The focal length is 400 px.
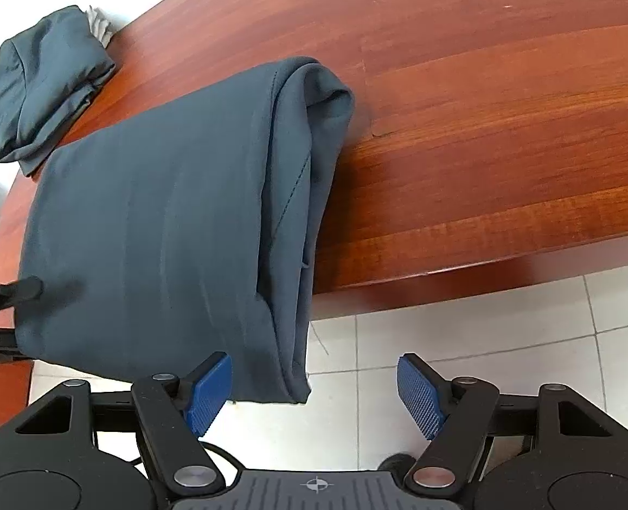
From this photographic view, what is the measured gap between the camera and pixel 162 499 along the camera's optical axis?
0.168 ft

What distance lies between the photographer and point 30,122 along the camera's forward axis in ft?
1.748

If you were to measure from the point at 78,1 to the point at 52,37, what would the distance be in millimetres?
191

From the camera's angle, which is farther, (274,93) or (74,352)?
(74,352)

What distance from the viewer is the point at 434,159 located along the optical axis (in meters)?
0.240

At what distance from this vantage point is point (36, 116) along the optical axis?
534 millimetres

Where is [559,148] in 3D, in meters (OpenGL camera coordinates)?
(0.145, 0.064, -0.203)

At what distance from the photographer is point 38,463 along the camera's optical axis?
5.0 centimetres

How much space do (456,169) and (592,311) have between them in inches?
30.94

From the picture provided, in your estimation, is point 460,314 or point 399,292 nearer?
point 399,292

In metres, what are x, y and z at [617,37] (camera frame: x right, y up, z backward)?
(0.226, 0.166, -0.207)

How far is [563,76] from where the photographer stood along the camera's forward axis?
21.9 centimetres

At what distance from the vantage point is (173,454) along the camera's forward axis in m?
0.061

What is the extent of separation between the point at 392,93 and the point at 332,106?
0.070m

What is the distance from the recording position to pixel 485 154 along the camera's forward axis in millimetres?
225

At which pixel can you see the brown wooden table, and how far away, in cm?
(538, 101), 22.1 cm

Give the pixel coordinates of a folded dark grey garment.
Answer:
[158,238]

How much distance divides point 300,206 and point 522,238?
0.386 feet

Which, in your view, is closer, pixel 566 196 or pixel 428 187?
pixel 566 196
